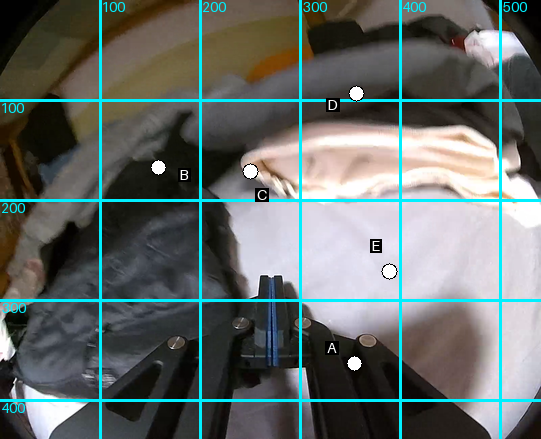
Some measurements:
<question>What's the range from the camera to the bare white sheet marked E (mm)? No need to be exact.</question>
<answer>119</answer>
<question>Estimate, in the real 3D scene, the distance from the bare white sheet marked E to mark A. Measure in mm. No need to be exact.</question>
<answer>78</answer>
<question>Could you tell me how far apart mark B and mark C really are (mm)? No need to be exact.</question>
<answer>347</answer>
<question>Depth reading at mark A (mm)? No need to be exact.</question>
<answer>62</answer>
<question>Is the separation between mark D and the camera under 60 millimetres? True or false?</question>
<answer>False.</answer>
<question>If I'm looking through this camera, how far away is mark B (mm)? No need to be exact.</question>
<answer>427</answer>
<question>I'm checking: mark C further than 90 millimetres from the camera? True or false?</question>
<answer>True.</answer>
